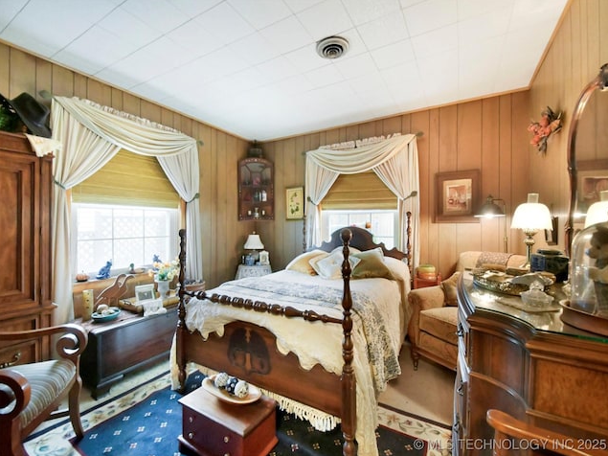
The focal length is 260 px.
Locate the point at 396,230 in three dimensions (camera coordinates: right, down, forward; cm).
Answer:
(130, 3, 367)

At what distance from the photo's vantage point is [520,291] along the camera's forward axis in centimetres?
105

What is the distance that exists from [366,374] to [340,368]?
0.16m

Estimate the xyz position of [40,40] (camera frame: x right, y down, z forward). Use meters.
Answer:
(-2.10, -1.50, 2.10)

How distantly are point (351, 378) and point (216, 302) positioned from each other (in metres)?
1.11

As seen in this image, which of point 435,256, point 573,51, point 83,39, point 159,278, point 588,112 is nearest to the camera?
point 588,112

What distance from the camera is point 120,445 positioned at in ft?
5.45

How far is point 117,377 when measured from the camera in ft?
7.30

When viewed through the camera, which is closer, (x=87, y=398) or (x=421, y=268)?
(x=87, y=398)

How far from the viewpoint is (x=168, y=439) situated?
1.71 meters

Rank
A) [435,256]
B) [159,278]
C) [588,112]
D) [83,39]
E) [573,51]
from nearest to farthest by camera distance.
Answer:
1. [588,112]
2. [573,51]
3. [83,39]
4. [159,278]
5. [435,256]

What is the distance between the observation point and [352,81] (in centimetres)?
276

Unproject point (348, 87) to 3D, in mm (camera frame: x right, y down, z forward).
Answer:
(484, -1535, 2878)

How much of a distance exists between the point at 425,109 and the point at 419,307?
2.49 m

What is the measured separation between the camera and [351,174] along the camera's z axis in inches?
155

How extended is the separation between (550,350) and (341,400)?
1118 mm

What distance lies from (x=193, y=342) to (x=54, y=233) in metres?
1.63

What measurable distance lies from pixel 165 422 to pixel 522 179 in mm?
4056

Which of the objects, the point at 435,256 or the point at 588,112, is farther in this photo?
the point at 435,256

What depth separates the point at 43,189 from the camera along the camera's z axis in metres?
2.01

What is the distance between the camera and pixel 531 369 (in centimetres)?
74

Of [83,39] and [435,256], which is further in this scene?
[435,256]

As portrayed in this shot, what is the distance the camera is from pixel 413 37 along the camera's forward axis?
2.08m
